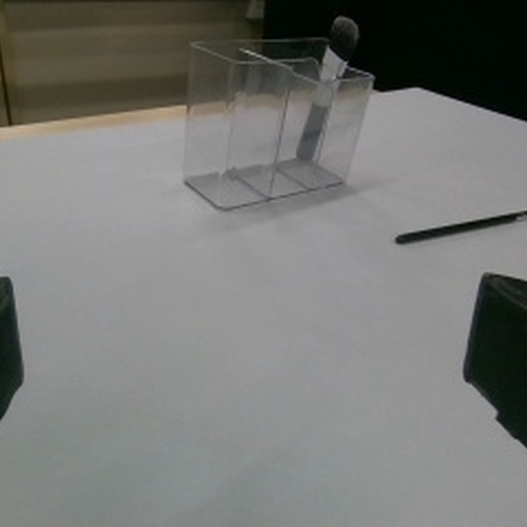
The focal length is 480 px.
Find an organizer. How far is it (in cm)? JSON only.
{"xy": [275, 119], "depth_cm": 31.4}
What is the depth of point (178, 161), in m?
0.404
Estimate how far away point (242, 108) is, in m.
0.296
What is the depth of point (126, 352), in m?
0.219
